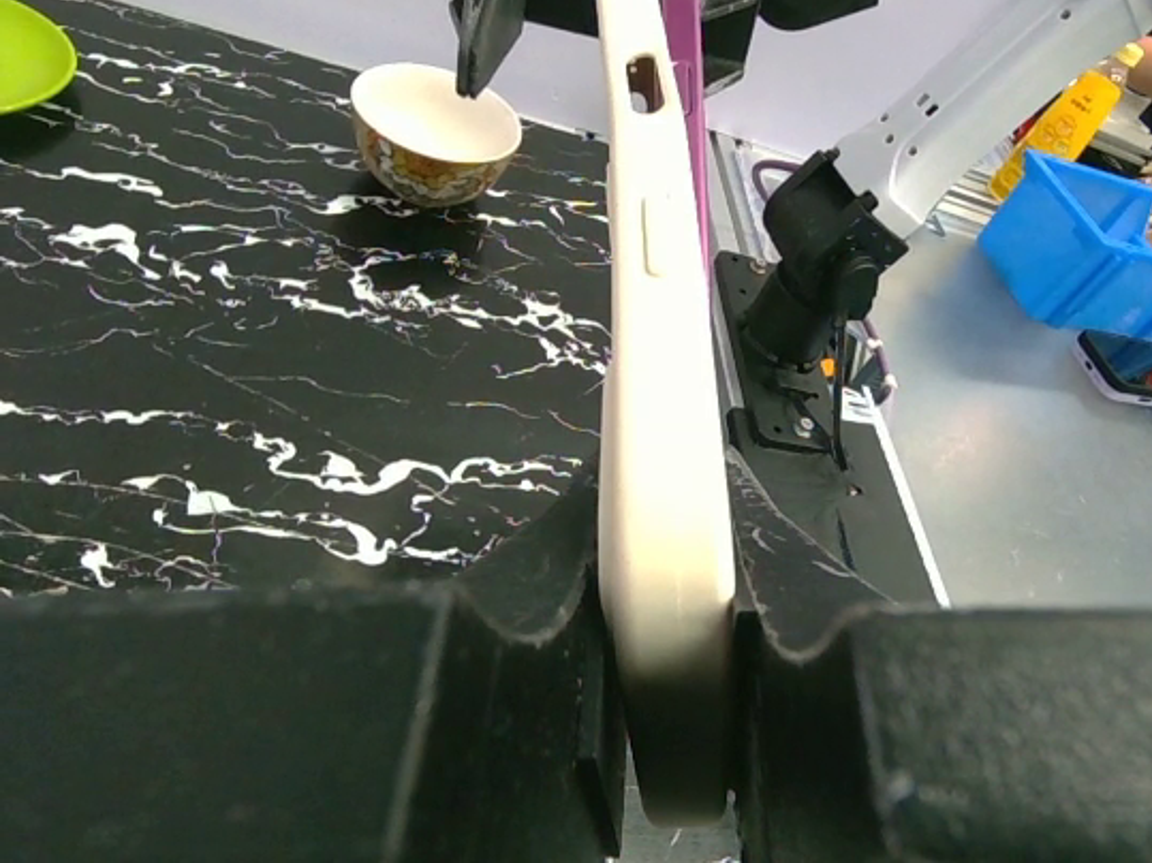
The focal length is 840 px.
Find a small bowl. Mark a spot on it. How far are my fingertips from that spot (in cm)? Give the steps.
Where the fingertips would meet: pixel (676, 466), depth ≈ 14.9 cm
Small bowl: pixel (434, 131), depth ≈ 60.3 cm
Ahead = object depth - fingertip depth = 60.3 - 14.9 = 45.4 cm
Right of the fingertips ≈ -18.1 cm
Down from the fingertips ≈ -18.4 cm
Total distance = sqrt(ahead^2 + right^2 + down^2) = sqrt(45.4^2 + (-18.1)^2 + (-18.4)^2) = 52.2 cm
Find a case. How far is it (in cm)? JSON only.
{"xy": [650, 370], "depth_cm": 9.4}
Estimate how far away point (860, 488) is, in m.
0.567
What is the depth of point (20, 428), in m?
0.375
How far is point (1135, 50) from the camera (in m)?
0.952
